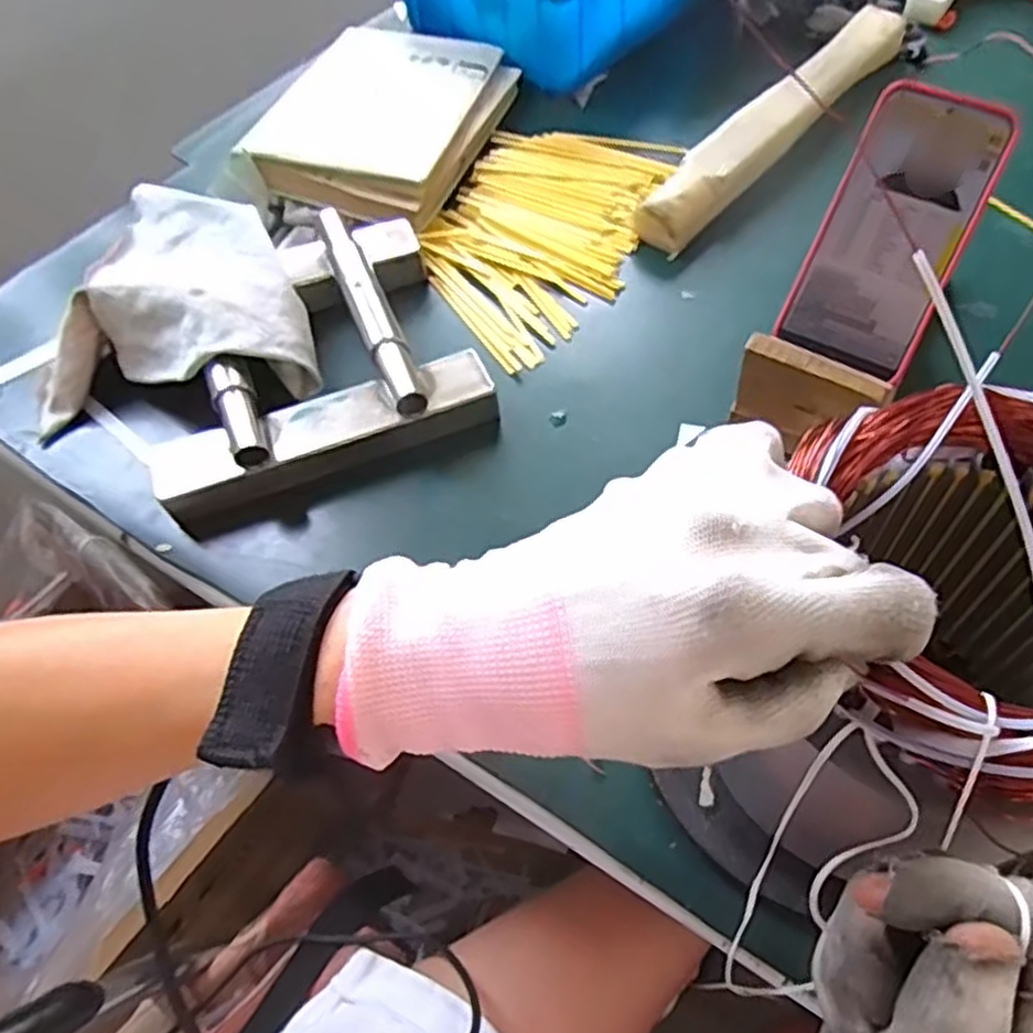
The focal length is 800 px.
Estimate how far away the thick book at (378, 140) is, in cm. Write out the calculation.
Edge pixels: (235, 149), (519, 72)
Physical size parallel to the image plane ≈ 22.6 cm
Size in pixels = √((519 − 235)² + (149 − 72)²) = 294 px
Distance = focal length × physical size / size in pixels = 800 × 22.6 / 294 = 61.5 cm
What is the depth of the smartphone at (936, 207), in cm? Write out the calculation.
Edge pixels: (958, 93), (838, 361)
Physical size parallel to the image plane ≈ 17.4 cm
Size in pixels = √((958 − 838)² + (361 − 93)²) = 294 px
Distance = focal length × physical size / size in pixels = 800 × 17.4 / 294 = 47.3 cm
